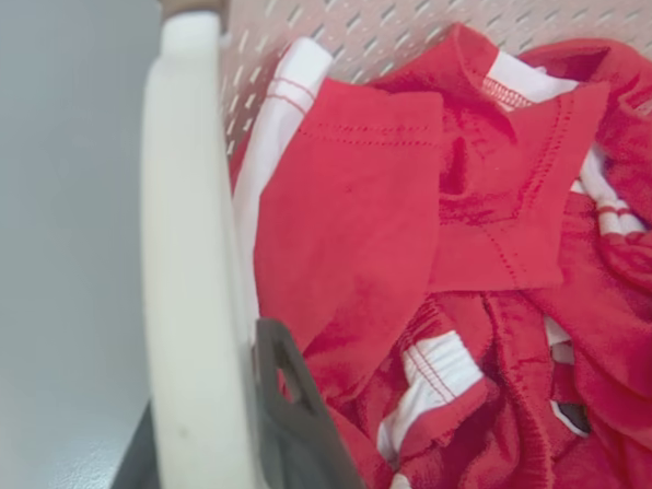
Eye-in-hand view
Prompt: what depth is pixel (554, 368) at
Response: ~8.1 inches.

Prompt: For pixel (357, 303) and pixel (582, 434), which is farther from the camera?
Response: Pixel (582, 434).

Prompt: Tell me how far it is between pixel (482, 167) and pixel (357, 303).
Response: ~2.5 inches.

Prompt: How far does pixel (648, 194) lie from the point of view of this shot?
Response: ~8.1 inches.

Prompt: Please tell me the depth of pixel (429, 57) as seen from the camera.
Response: ~7.1 inches.

